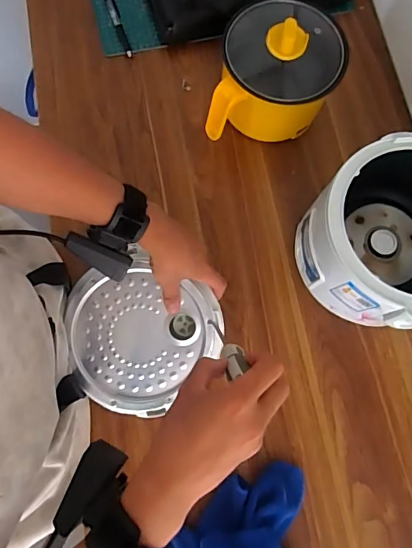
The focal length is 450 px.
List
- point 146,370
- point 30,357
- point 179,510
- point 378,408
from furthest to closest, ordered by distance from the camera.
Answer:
point 378,408, point 146,370, point 30,357, point 179,510

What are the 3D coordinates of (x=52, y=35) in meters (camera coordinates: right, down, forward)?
(-0.257, -0.397, 0.724)

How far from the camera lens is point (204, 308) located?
56.5 centimetres

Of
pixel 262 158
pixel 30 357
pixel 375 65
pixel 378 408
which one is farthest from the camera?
pixel 375 65

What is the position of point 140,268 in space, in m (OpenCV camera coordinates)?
(-0.084, -0.008, 0.560)

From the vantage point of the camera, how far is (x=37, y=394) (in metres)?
0.37

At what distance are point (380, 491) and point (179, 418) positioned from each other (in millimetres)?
399

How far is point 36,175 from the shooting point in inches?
14.66

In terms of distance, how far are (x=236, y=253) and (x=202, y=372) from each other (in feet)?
1.02

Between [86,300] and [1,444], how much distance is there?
9.84 inches

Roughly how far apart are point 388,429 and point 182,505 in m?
0.41

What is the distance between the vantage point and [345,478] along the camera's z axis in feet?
2.01

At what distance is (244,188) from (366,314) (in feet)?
0.88

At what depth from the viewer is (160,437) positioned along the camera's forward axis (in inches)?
13.94

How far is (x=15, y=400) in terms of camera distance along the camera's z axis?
34.4 cm

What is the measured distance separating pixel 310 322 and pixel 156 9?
57.3 centimetres

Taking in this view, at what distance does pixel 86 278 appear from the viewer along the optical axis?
1.813ft

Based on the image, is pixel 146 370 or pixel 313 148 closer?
pixel 146 370

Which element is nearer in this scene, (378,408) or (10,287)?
(10,287)

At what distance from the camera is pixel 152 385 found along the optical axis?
0.56 m

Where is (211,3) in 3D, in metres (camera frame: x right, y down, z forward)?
(0.007, -0.441, 0.714)

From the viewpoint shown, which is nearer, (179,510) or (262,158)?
(179,510)

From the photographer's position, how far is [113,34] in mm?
741
